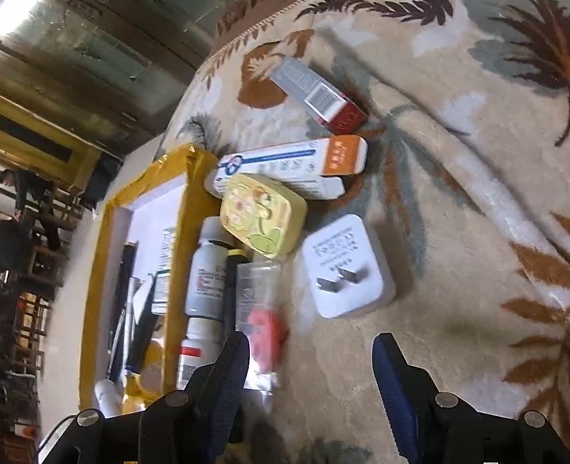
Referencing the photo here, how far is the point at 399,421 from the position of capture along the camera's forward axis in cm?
6.9

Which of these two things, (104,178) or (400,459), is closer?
(400,459)

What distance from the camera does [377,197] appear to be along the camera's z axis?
0.186 m

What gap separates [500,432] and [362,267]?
105 millimetres

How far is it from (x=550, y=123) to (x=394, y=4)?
0.665ft

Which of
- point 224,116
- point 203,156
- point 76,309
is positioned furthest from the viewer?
point 76,309

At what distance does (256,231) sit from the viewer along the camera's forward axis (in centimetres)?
21.2

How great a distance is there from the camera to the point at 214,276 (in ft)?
0.738

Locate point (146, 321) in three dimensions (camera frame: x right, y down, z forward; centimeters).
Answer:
(-12.1, 7.3, 24.4)

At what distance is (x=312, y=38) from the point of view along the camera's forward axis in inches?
9.85

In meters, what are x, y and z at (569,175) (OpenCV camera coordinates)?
(0.146, -0.036, 0.110)

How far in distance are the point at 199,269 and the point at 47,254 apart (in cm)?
378.9

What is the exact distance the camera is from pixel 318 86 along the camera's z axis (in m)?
0.209

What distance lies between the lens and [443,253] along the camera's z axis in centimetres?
14.9

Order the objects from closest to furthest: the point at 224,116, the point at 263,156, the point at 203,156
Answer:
the point at 263,156 < the point at 203,156 < the point at 224,116

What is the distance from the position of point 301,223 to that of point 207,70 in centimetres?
39.4

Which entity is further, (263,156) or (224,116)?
(224,116)

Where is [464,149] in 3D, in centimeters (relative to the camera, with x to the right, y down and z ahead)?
(9.0, -4.5, 13.8)

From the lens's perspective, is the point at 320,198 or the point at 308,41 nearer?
the point at 320,198

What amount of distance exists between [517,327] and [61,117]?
283.2cm

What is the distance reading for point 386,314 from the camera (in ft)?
0.521

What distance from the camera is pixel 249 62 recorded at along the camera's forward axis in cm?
35.3

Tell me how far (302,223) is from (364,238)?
5.7cm
